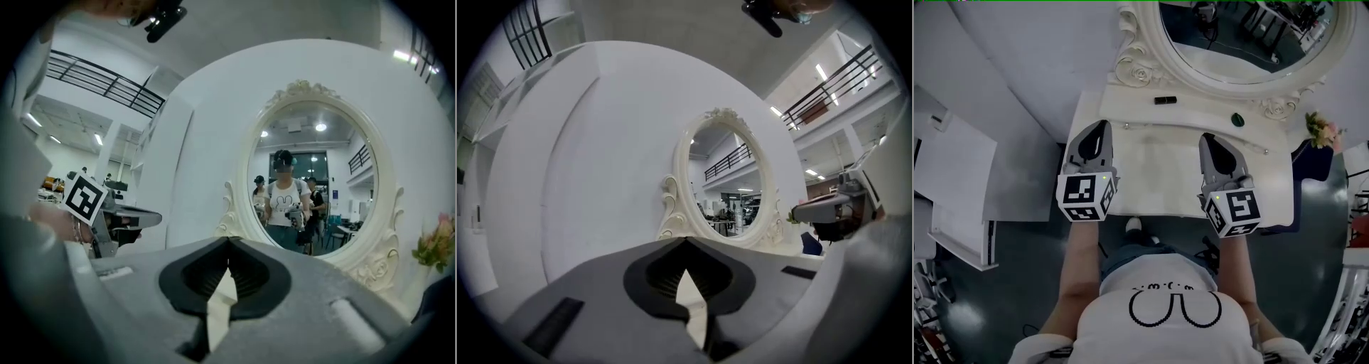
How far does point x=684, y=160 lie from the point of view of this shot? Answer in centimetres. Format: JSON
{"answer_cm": 39.2}
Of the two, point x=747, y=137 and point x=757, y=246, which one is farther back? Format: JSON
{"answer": "point x=747, y=137"}
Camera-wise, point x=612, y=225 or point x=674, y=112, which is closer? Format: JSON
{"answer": "point x=612, y=225"}
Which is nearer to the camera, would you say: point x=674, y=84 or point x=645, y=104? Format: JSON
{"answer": "point x=645, y=104"}
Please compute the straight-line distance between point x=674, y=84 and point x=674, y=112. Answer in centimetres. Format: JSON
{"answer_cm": 28.3}
